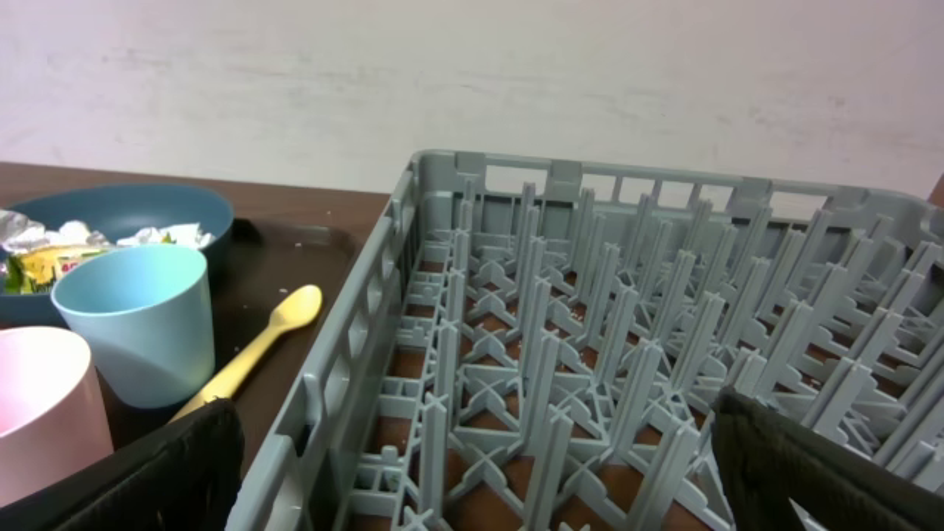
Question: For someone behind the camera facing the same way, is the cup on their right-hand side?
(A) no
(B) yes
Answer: (A)

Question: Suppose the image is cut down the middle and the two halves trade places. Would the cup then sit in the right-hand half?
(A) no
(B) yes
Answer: (B)

